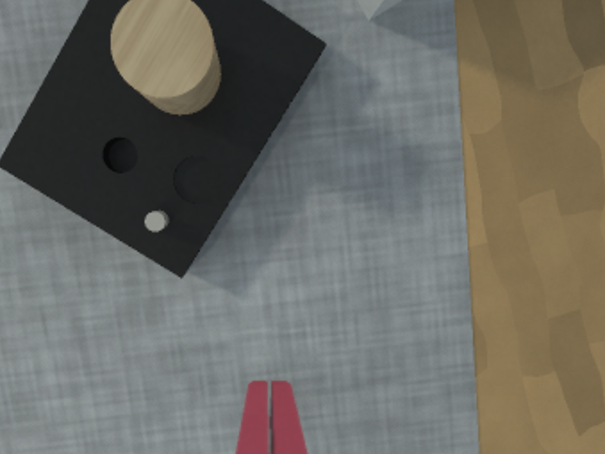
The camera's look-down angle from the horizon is 84 deg.
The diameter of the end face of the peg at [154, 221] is 1 cm.
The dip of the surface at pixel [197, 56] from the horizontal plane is 0 deg.
